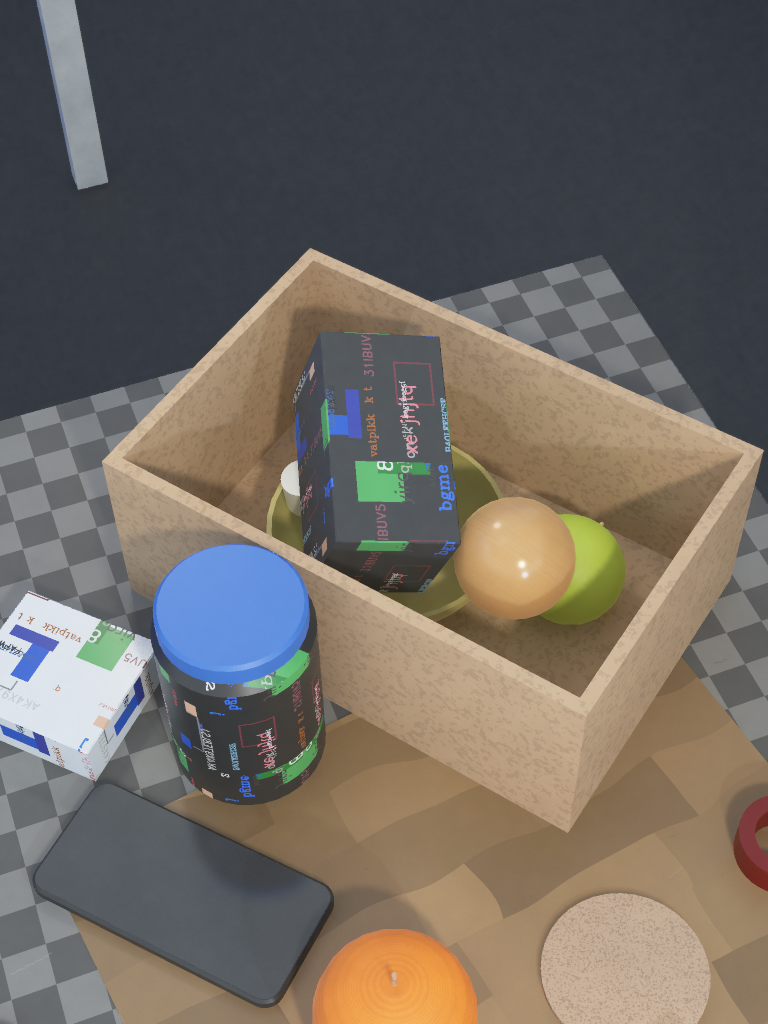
### please estimate depth for the surface at x=741, y=449
Roughly is fine. Tell me briefly.
The camera is 0.91 metres from the surface at x=741, y=449.

### Estimate the camera's range to the coaster at x=624, y=964. Roughly is fine. Tell me briefly.
Somewhere near 0.85 metres.

### the camera and the jar at x=240, y=673 less than 1 metre apart?
Yes

### The phone at x=185, y=894 is how far from the camera? Roughly is fine. Tell me briefly.
Looks like 0.87 metres.

### How far from the jar at x=240, y=673 is the surface at x=405, y=452? Roughly is fine. Tell me briefly.
Around 0.17 metres, point to point.

